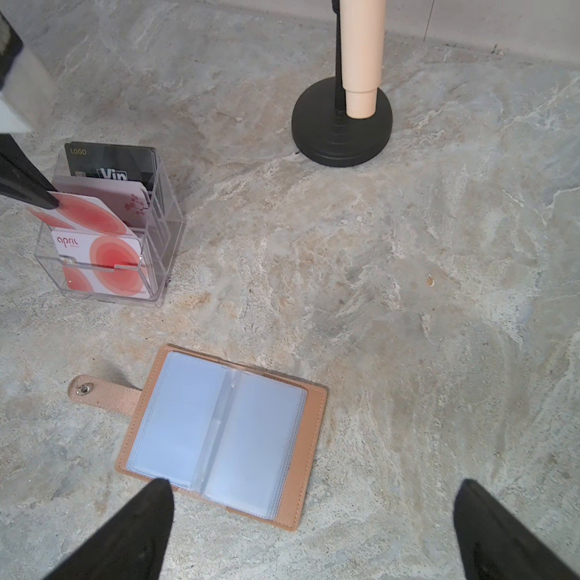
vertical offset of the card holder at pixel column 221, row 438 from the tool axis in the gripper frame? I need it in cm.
Down: 13.0 centimeters.
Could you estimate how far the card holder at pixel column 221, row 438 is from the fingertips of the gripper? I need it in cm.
20.6 centimeters.
